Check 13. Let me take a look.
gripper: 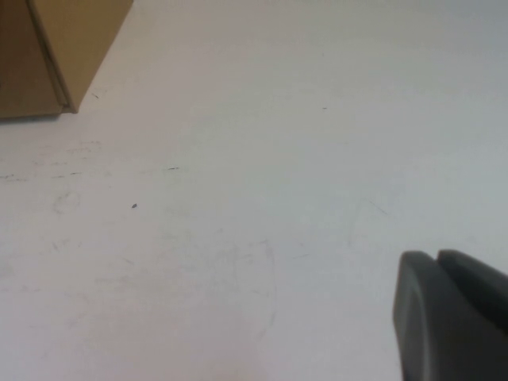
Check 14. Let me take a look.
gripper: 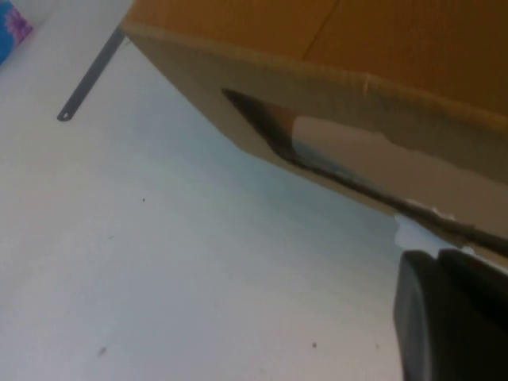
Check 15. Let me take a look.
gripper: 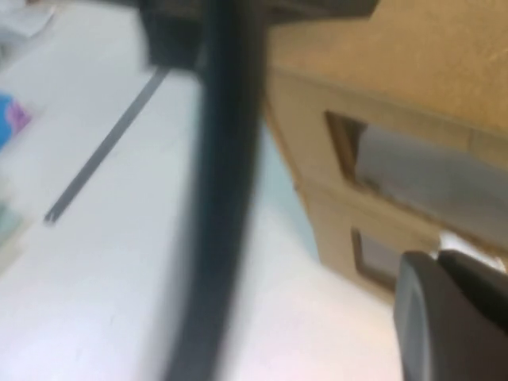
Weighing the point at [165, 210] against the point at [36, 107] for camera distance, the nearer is the point at [165, 210].
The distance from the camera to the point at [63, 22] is 105.2 centimeters.
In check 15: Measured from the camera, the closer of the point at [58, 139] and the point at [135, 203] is the point at [135, 203].
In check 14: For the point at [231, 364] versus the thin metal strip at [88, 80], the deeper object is the thin metal strip at [88, 80].
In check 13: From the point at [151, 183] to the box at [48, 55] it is 14.2 centimeters.
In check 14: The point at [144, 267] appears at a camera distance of 47.4 centimeters.
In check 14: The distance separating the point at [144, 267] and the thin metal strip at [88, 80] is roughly 34.3 centimeters.
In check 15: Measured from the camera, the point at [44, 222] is 69.6 centimeters away.
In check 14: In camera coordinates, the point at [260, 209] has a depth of 45.9 centimeters.
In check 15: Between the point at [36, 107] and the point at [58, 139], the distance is 13.0 centimeters.
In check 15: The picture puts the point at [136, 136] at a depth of 73.8 centimeters.
